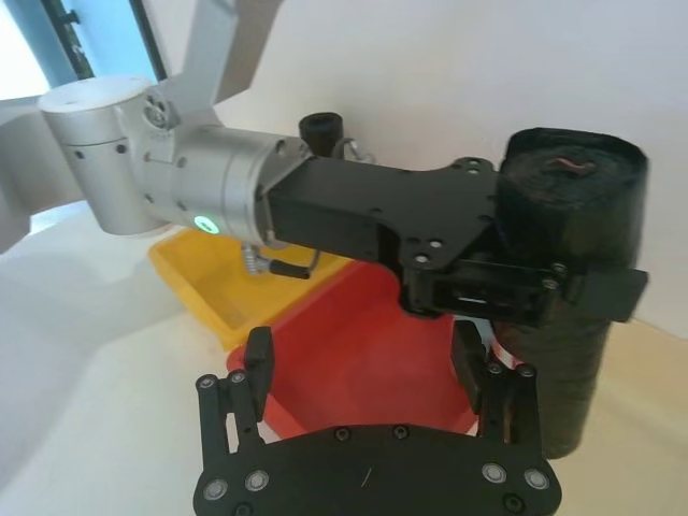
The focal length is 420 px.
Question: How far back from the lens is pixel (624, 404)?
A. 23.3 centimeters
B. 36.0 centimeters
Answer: B.

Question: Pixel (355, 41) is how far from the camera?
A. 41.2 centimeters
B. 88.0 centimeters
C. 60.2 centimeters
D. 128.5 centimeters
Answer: A.

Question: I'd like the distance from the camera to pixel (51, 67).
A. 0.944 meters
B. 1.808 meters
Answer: B.

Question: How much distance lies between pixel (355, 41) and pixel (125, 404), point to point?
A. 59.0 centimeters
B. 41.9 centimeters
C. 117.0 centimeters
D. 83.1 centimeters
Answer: B.

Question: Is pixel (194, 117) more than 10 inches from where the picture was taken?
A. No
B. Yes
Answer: A.

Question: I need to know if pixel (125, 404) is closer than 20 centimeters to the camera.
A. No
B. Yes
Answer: A.

